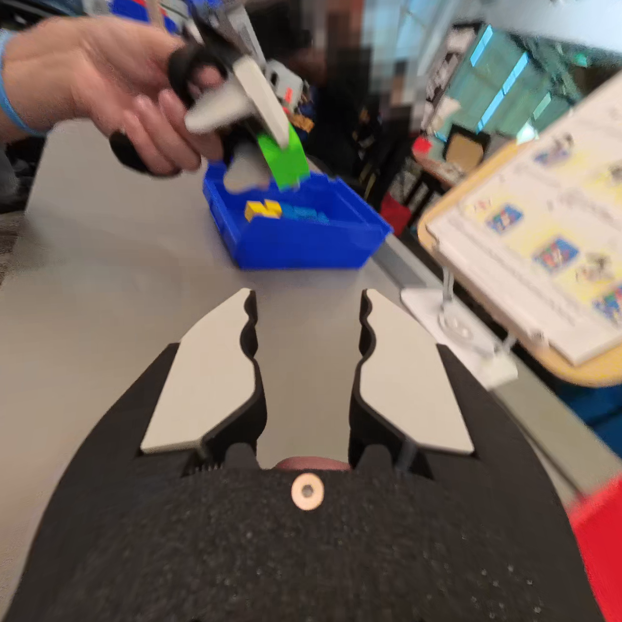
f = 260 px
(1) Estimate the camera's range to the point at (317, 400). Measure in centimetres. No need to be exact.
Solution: 30 centimetres or so.
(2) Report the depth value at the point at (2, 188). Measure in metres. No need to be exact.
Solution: 0.28 metres, roughly.
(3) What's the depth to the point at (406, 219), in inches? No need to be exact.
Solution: The point at (406, 219) sits about 103 inches away.
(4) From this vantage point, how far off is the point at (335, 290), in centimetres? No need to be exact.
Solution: 47 centimetres from the camera.
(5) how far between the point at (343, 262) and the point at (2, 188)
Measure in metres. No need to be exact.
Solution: Roughly 0.46 metres.
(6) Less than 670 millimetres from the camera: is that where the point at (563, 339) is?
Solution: yep
